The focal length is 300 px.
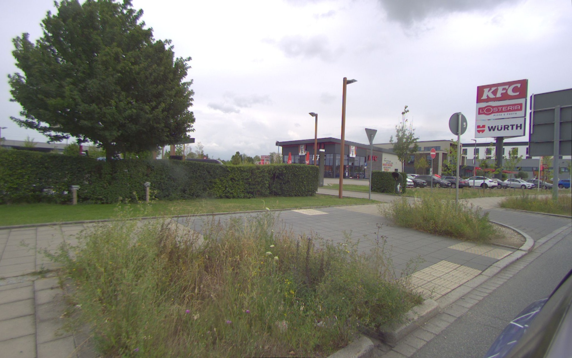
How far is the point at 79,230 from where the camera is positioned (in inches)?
216

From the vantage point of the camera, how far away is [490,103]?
60090 mm

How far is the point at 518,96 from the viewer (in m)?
56.9

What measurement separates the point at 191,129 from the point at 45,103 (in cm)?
441

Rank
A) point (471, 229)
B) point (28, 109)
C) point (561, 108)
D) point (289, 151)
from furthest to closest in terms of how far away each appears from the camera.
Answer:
point (289, 151)
point (561, 108)
point (28, 109)
point (471, 229)

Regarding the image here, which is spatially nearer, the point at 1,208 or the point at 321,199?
the point at 1,208

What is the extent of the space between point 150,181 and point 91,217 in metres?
3.67

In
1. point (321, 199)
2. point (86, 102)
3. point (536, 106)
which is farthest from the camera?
point (536, 106)

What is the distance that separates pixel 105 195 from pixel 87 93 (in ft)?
10.1

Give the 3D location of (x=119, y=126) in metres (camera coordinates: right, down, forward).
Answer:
(-4.50, -1.31, 8.21)

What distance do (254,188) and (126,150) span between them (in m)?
5.44

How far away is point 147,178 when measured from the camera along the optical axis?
982cm

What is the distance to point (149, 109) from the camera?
860cm

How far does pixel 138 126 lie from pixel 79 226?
3.57 metres

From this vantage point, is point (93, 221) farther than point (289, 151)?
No

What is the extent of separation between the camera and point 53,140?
8066mm

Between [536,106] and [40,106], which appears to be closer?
[40,106]

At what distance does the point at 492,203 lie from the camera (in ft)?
49.6

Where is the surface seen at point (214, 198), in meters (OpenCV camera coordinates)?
(-2.62, 0.85, 11.48)

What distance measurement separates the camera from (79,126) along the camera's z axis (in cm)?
790

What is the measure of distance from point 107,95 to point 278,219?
17.7 feet

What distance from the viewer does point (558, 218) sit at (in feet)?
35.0

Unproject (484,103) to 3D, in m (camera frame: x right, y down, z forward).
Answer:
(41.57, -14.22, 60.78)
